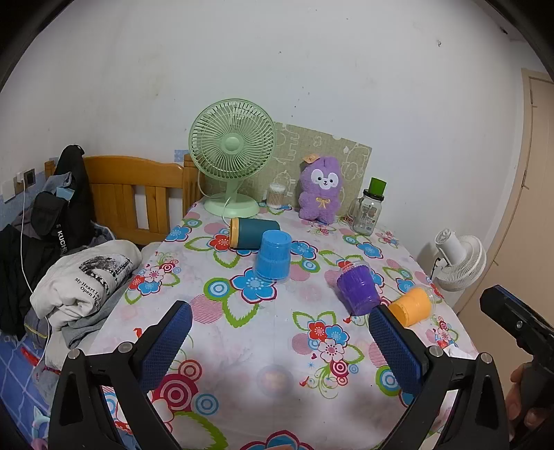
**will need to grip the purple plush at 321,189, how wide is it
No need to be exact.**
Probably around 131 millimeters.

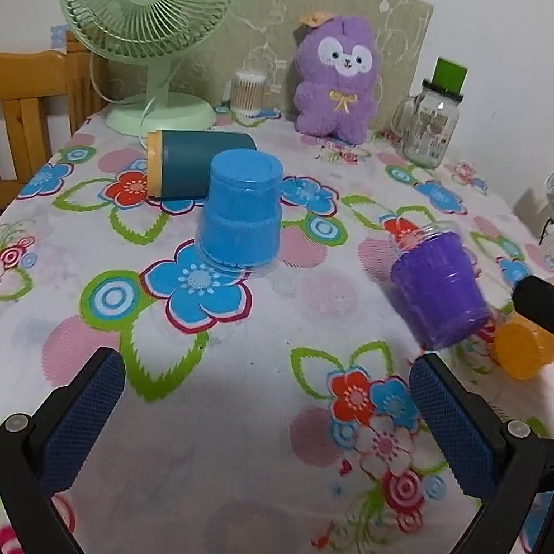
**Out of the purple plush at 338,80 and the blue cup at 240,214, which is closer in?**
The blue cup is closest.

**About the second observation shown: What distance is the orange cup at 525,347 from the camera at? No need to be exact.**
About 207 millimeters from the camera.

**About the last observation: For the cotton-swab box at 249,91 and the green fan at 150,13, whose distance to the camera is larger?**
The cotton-swab box is the more distant one.

